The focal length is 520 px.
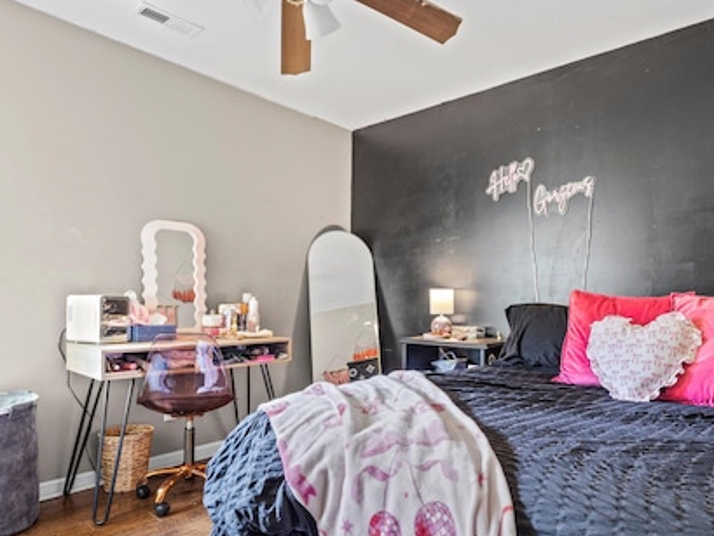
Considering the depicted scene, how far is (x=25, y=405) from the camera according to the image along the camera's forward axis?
8.00 ft

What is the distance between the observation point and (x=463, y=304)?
11.7ft

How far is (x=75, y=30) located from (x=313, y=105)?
4.90 ft

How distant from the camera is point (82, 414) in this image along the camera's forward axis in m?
2.91

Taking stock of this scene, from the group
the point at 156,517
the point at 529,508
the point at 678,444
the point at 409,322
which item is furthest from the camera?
the point at 409,322

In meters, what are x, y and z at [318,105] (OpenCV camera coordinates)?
(-0.26, -1.17, 3.97)

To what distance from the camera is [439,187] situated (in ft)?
12.5

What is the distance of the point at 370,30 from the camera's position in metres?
2.87

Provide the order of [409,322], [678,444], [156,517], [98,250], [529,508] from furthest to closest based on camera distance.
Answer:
[409,322]
[98,250]
[156,517]
[678,444]
[529,508]

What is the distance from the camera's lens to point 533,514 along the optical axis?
0.92 metres

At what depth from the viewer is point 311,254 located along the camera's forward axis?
402 cm

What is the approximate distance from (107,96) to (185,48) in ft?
1.68

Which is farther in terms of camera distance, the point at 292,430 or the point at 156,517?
the point at 156,517

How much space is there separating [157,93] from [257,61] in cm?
61

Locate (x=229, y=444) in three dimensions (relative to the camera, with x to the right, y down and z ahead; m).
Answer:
(-0.38, 0.53, 1.58)

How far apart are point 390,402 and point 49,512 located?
2.04 metres

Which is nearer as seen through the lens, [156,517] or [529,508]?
[529,508]

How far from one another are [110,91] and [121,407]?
1.76m

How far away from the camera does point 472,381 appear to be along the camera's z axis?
2.06 m

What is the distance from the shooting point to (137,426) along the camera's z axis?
2992mm

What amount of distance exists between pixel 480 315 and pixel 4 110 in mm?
2816

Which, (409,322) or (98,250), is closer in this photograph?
(98,250)

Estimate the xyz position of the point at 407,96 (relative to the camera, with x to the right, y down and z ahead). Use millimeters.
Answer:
(375, -1196, 3773)
